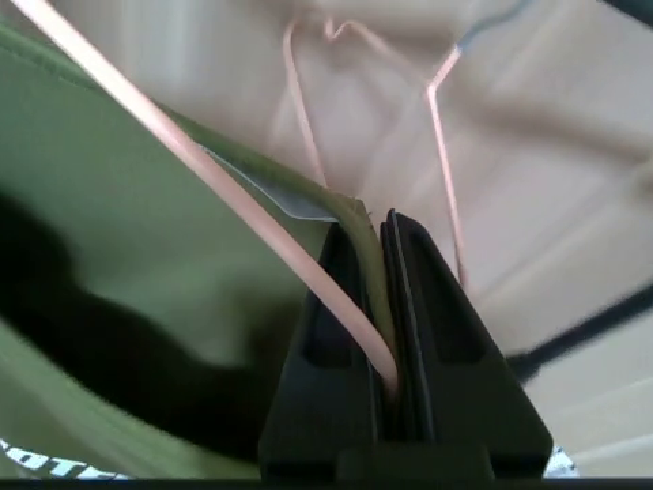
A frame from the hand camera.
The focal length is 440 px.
Out of pixel 558,48 and pixel 381,94, closest to the camera is pixel 558,48.
Pixel 272,87 appears at a camera distance of 442 mm.
The range from the camera to pixel 538,59 is 404 mm.
Pixel 374,85 sits 448 mm from the camera.
Judging by eye, pixel 516,59 is 409 mm from the camera.
Pixel 272,87 lies at a distance from pixel 374,85 of about 103 mm.
